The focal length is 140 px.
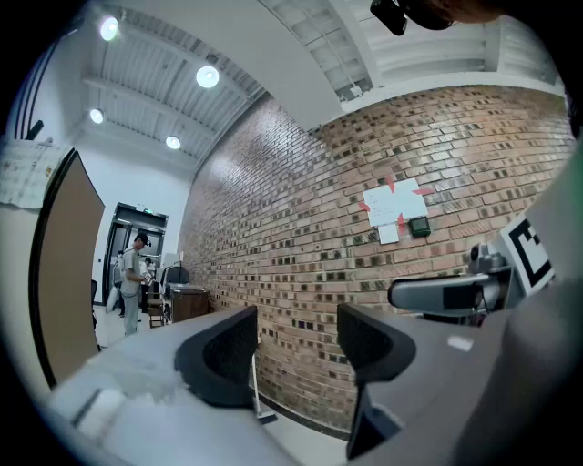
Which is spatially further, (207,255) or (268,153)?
(207,255)

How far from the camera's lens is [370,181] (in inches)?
27.08

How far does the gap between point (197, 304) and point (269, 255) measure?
1.142 metres

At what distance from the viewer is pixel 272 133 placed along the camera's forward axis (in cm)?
145.7

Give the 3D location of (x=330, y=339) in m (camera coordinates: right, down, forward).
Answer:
(0.192, 0.576, 0.643)

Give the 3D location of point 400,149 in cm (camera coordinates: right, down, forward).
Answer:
(60.2, -49.8, 60.0)

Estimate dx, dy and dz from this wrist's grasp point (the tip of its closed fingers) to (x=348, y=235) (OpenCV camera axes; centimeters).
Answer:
(27.8, -5.8, 60.6)

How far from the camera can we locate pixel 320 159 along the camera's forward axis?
93.0cm

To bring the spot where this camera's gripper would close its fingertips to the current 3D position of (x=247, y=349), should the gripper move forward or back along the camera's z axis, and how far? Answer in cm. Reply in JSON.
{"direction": "back", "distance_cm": 4.0}

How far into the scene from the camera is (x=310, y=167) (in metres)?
0.971

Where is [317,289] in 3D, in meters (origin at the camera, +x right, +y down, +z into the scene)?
(0.126, 0.311, 0.758)

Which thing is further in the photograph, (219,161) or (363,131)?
(219,161)

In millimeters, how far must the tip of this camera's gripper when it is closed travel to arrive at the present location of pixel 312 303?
739

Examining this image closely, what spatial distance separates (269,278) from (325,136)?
1.193 m

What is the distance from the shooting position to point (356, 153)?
764mm

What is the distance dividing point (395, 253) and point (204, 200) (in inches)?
130.03

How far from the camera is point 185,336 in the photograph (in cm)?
4.2

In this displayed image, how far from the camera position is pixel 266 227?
1.134 meters

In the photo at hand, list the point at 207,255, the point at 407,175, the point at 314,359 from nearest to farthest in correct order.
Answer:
the point at 407,175 < the point at 314,359 < the point at 207,255

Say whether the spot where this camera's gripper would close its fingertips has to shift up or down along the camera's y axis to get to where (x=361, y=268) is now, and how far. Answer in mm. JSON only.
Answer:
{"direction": "down", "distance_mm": 112}

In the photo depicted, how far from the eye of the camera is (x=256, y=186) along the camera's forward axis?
4.500 ft

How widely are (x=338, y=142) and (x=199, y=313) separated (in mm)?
2151

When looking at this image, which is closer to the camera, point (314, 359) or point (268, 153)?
point (314, 359)

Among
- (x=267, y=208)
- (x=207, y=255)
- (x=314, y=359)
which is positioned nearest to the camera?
(x=314, y=359)

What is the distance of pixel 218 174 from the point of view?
2408mm

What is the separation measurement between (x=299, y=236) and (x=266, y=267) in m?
0.373

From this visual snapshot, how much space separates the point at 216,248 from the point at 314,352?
1.668m
